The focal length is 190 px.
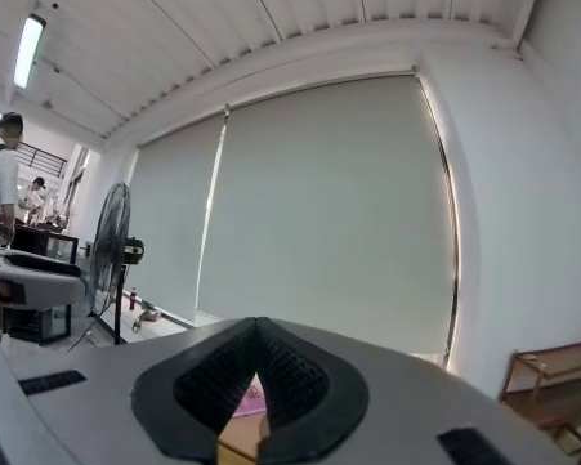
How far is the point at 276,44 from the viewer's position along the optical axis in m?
1.25

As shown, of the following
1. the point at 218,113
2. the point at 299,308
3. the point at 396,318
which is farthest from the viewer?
the point at 218,113

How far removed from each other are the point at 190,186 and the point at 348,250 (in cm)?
147.3

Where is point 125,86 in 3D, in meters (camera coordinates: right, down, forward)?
(-1.859, -1.701, 1.426)

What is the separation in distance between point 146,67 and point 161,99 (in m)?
0.47

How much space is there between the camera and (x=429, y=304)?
96.4 centimetres

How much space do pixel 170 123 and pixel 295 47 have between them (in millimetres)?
1631

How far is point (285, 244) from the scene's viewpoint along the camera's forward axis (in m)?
1.27

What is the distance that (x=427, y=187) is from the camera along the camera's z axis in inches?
41.62

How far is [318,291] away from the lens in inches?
45.66

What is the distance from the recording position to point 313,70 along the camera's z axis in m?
1.29

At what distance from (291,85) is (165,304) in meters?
2.25

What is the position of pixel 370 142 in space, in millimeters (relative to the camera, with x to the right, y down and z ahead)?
(541, -584, 1200)

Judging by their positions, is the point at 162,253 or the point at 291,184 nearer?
the point at 291,184

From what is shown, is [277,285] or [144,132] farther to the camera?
[144,132]

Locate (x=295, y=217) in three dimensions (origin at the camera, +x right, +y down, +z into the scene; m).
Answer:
(0.035, -0.100, 1.279)

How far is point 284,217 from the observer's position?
4.275 ft

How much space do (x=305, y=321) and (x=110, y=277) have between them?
1.18 metres

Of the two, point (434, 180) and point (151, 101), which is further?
point (151, 101)

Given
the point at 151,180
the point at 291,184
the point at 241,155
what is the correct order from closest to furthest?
the point at 291,184 → the point at 241,155 → the point at 151,180

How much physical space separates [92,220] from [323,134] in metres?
3.36

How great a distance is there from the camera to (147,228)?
1.77 m

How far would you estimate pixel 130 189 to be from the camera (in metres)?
2.03
